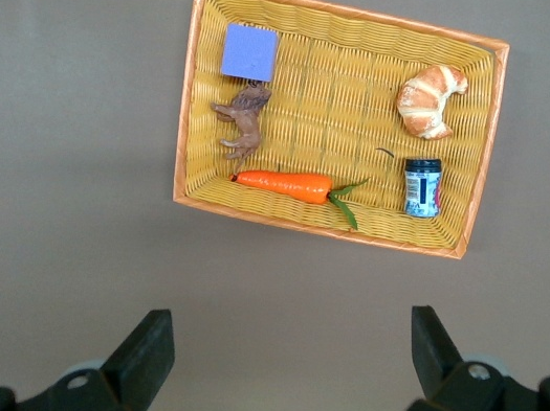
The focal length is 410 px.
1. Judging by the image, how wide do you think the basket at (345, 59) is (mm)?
396 millimeters
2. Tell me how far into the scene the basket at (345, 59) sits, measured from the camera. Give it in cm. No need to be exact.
It's 56 centimeters away.
